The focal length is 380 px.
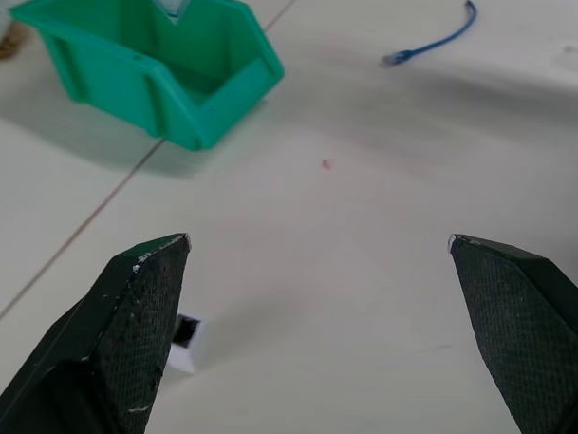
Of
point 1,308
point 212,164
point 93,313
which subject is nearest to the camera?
point 93,313

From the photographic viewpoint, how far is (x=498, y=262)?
0.080 metres

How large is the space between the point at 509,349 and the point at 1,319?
24.9 cm

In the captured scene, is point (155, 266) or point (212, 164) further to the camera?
point (212, 164)

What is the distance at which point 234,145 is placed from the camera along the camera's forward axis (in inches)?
12.12

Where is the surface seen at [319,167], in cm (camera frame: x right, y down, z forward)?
(2.4, -3.9, 29.7)

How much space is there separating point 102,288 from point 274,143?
25.4 cm

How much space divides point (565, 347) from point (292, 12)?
18.36 inches

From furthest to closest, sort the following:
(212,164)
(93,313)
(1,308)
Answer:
1. (212,164)
2. (1,308)
3. (93,313)

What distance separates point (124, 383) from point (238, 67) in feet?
1.037

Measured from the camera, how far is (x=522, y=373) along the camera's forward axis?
0.072 meters

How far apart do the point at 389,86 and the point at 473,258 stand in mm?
322

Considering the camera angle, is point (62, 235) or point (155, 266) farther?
point (62, 235)

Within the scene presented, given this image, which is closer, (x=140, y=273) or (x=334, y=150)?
(x=140, y=273)

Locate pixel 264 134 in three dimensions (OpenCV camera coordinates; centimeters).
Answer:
(-2.1, -7.0, 31.6)

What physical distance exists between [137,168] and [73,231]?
0.065 m

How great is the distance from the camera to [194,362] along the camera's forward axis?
0.625 feet

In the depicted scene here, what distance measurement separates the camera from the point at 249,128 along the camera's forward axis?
12.63 inches

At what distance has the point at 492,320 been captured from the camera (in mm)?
83

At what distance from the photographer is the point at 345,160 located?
0.304 metres

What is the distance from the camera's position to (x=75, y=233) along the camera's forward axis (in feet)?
0.825

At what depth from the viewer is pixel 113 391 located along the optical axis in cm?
6.1

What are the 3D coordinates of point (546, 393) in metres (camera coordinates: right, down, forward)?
(0.045, 0.031, 0.065)
